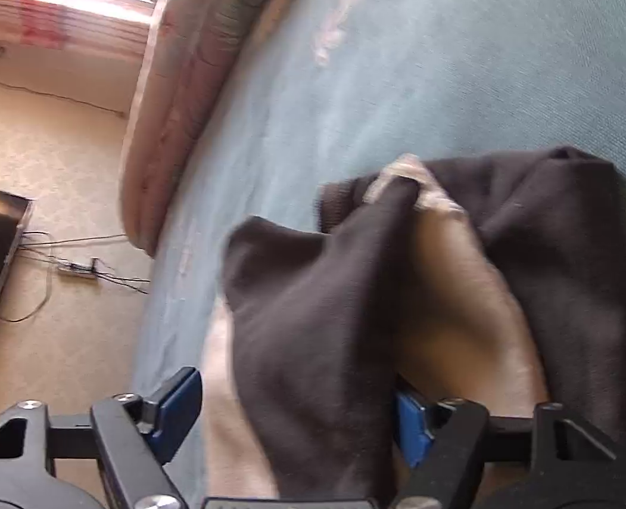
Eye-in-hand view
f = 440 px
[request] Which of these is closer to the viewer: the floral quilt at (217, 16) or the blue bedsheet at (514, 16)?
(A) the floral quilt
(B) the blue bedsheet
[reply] (B)
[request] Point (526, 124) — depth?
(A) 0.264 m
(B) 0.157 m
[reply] (B)
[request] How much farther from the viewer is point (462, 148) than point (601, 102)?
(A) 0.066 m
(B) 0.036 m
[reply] (A)
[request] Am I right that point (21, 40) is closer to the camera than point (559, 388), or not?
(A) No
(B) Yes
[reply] (A)
